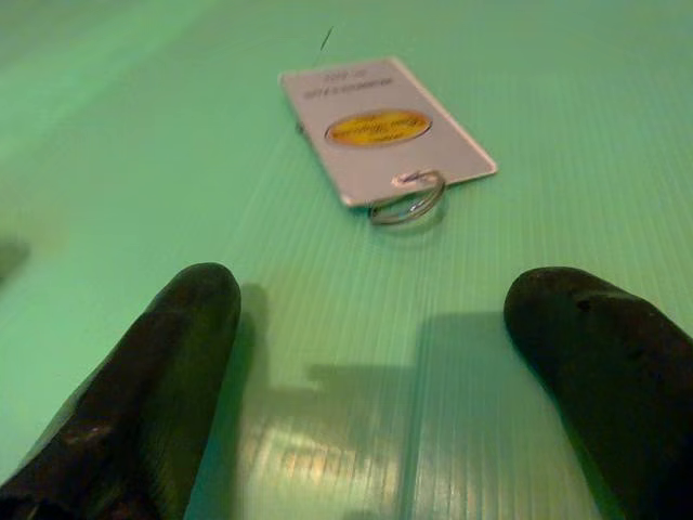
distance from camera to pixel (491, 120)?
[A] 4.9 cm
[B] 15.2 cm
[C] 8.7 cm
[B] 15.2 cm

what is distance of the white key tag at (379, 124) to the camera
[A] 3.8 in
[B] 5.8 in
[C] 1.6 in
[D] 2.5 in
[B] 5.8 in

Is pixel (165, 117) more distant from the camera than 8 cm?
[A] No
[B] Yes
[B] Yes

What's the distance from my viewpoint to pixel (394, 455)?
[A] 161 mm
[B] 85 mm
[B] 85 mm

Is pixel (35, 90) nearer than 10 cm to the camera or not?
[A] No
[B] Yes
[A] No

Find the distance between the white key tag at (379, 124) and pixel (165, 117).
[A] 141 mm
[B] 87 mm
[B] 87 mm

